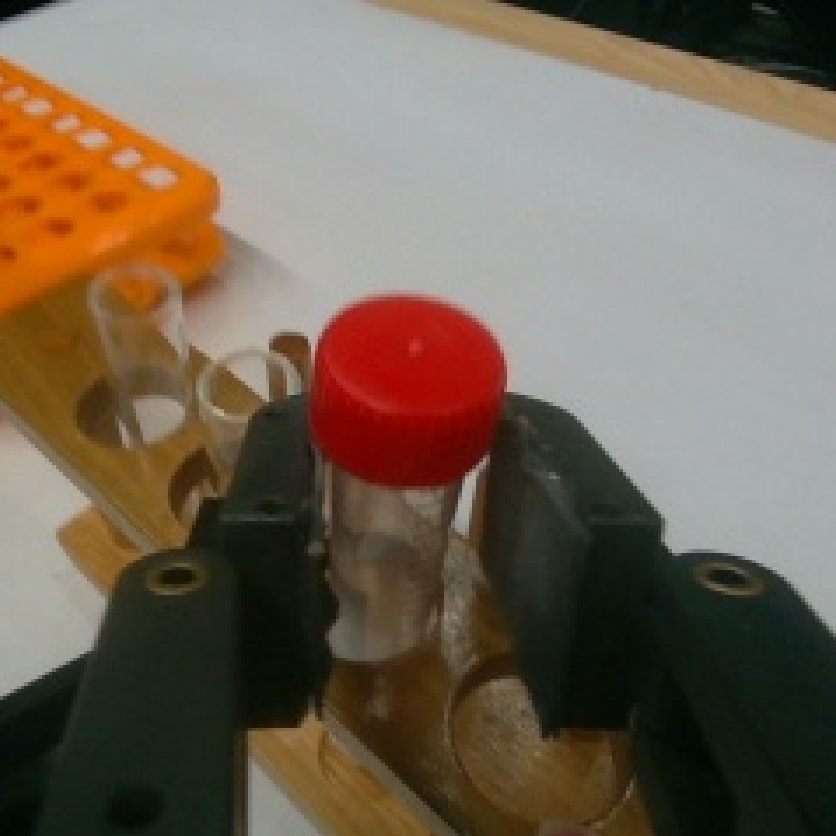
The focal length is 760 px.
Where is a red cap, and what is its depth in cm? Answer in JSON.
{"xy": [411, 369], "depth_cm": 7.0}
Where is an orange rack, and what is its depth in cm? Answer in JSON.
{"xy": [40, 197], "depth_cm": 27.2}
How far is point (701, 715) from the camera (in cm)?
5.8
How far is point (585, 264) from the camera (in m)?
0.30
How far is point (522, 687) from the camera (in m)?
0.09
